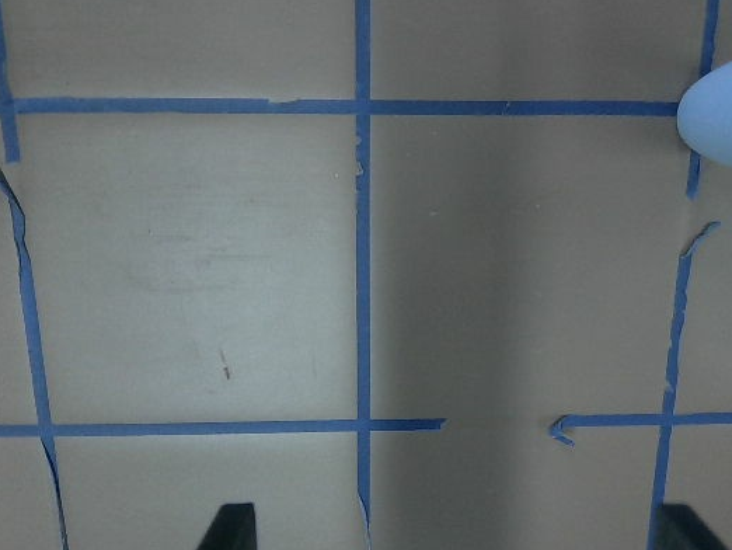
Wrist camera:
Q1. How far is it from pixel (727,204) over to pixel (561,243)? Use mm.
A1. 125 millimeters

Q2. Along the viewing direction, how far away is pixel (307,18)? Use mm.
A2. 437 millimeters

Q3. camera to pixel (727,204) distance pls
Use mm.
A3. 464 millimeters

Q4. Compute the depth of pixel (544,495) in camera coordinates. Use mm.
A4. 514 millimeters

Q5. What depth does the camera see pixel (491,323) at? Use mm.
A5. 483 millimeters

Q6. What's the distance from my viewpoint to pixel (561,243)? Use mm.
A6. 470 millimeters

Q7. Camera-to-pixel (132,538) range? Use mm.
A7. 520 millimeters

